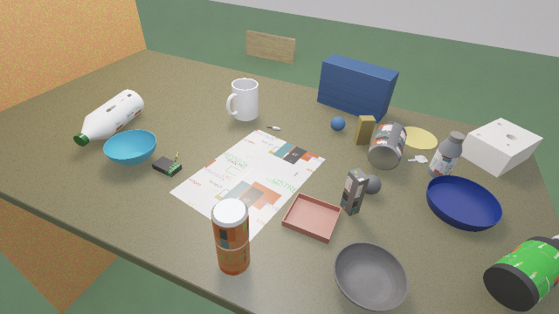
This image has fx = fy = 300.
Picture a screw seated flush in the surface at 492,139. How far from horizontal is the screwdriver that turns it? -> Roughly 90 deg
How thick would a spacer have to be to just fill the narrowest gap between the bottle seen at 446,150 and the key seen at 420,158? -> Roughly 1.5 cm
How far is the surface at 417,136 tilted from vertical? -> Roughly 90 deg
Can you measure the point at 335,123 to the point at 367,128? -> Roughly 8.8 cm
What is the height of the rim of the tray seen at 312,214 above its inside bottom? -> Roughly 1.3 cm
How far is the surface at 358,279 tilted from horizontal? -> Roughly 0 deg
